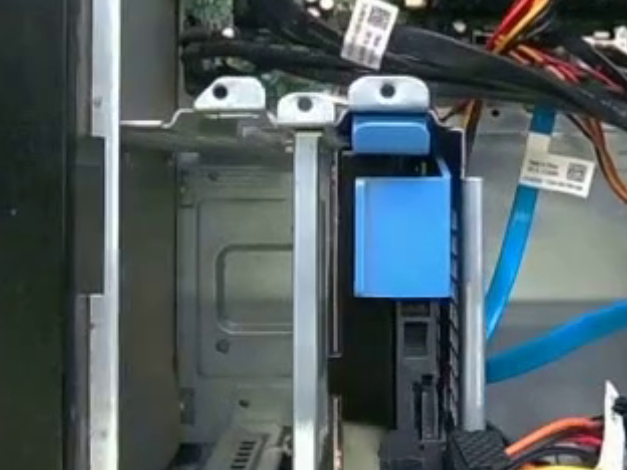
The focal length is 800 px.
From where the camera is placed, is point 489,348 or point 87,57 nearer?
point 87,57

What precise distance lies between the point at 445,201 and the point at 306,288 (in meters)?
0.036

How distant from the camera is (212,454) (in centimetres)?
30.2

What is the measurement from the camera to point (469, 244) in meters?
0.181

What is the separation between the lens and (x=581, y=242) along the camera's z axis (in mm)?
324

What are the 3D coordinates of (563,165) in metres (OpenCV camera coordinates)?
(0.086, -0.024, 0.267)

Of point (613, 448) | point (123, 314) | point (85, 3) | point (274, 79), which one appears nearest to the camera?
point (85, 3)

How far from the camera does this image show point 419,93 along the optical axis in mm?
169

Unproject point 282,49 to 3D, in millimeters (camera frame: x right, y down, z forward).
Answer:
(-10, -60, 256)

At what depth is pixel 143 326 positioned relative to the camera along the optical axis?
27.6 cm

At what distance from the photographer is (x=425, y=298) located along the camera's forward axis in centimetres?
17.6

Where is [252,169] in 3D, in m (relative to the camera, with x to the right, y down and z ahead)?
(-0.025, -0.027, 0.329)

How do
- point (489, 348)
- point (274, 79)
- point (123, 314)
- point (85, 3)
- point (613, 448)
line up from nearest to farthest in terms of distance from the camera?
point (85, 3)
point (613, 448)
point (123, 314)
point (274, 79)
point (489, 348)

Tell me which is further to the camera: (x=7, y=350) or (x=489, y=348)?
(x=489, y=348)

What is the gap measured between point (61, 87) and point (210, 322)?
0.187m

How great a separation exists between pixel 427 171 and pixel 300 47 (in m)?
0.093

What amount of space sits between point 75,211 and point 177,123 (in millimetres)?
31

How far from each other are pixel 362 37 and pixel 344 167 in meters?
0.076

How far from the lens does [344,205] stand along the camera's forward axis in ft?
0.583

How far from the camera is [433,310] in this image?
0.179 m

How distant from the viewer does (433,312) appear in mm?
179

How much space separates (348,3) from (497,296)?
12.9 cm

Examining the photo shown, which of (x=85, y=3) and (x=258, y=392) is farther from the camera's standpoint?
(x=258, y=392)
